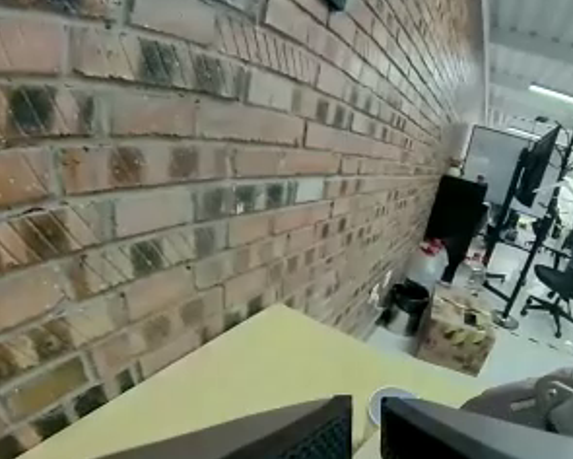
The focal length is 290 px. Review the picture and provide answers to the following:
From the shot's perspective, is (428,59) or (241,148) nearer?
(241,148)

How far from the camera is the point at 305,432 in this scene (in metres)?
0.08

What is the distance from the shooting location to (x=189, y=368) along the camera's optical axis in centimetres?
46.5

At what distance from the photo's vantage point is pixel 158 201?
387mm

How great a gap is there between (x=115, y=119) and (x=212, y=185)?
17.2 centimetres

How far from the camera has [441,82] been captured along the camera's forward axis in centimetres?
135.5

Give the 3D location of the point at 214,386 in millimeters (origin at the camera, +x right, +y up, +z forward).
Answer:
(-122, -242, 434)

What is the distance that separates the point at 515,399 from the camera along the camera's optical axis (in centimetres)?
11.9

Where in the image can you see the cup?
(375, 405)

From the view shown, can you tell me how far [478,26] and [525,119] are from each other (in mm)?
2846

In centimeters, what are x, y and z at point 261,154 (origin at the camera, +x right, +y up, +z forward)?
(-4.5, 12.9, 51.6)

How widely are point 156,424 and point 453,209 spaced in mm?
2509

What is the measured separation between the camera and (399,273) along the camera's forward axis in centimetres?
189.2

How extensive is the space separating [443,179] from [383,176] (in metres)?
1.60

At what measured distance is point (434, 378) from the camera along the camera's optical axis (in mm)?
465

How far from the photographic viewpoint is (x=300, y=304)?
31.92 inches

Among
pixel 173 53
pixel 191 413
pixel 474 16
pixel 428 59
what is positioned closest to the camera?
pixel 173 53

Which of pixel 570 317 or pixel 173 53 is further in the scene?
pixel 570 317
